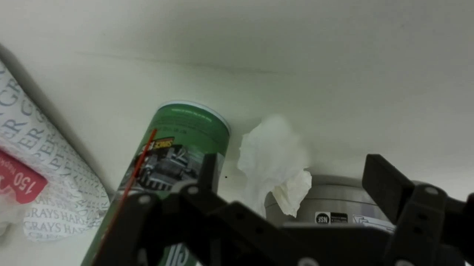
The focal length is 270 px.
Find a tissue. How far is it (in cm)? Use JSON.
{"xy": [269, 179], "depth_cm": 19.9}
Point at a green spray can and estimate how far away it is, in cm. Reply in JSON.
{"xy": [193, 134], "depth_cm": 19.0}
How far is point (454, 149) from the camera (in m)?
0.189
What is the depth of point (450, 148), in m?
0.189
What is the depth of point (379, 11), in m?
0.123
